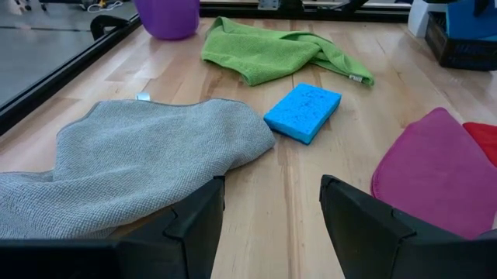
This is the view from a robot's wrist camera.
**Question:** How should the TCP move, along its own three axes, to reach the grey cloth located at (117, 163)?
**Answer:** left 14.3cm, then down 5.1cm, then forward 13.0cm

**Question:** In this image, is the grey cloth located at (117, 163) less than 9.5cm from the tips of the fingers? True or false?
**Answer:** false

